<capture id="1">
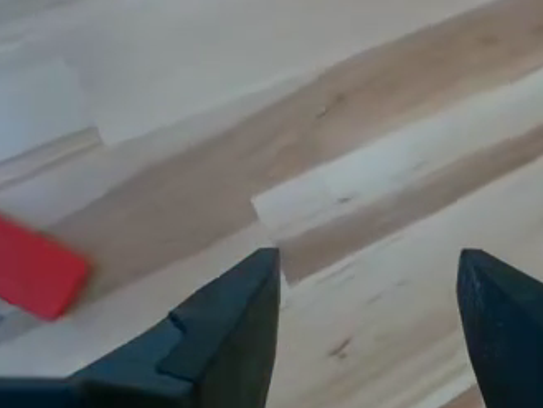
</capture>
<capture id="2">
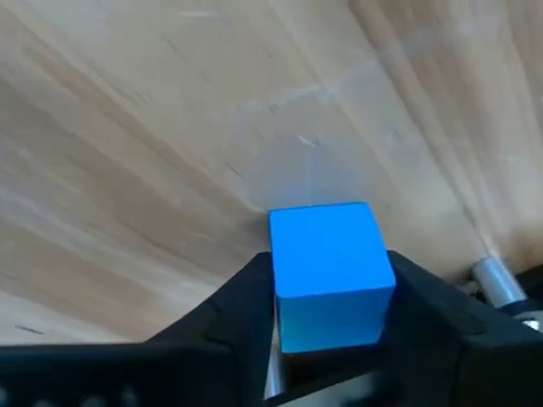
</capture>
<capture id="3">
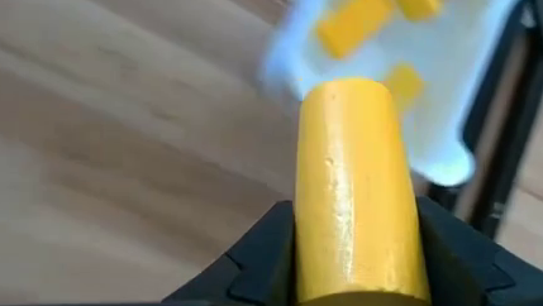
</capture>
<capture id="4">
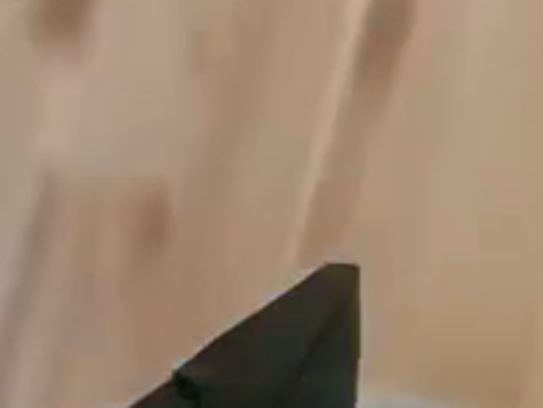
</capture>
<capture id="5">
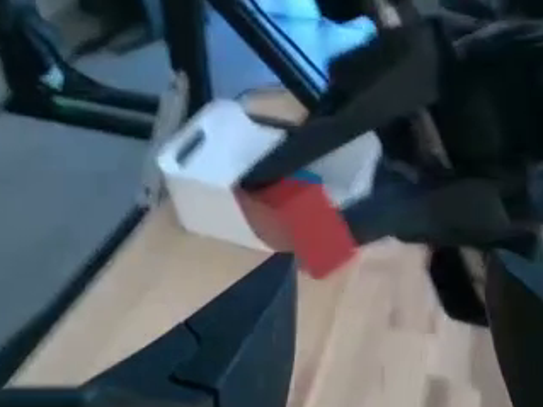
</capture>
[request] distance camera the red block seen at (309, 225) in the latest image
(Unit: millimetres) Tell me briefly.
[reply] The depth is 182 mm.
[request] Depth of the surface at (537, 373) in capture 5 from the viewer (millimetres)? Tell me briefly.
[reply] Estimated at 80 mm.
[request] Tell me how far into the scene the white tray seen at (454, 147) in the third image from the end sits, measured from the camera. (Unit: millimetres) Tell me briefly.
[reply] Roughly 265 mm.
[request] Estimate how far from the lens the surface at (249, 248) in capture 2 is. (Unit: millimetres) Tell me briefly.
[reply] It's about 125 mm away.
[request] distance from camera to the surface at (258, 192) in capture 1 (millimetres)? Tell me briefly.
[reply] 247 mm or so.
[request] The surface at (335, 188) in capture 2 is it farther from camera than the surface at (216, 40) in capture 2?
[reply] Yes
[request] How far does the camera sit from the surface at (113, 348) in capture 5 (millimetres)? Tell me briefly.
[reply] About 485 mm.
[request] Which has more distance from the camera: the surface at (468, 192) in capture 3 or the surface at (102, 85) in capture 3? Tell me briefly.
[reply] The surface at (468, 192) in capture 3, by depth.
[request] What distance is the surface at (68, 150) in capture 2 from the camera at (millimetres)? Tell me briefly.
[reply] 92 mm or so.
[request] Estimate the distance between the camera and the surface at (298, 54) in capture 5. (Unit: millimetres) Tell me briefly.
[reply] The depth is 573 mm.
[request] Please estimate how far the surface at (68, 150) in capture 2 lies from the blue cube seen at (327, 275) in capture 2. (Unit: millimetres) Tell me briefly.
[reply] Best guess: 71 mm.
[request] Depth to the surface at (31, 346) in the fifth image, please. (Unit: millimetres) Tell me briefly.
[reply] It's 491 mm away.
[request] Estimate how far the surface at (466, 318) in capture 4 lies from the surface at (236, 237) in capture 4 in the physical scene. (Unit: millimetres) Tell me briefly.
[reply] Close to 84 mm.
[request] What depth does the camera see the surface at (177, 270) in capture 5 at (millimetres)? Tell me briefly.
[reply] Maybe 550 mm.
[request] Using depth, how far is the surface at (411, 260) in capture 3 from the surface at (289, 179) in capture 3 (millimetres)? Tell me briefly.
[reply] Estimated: 218 mm.
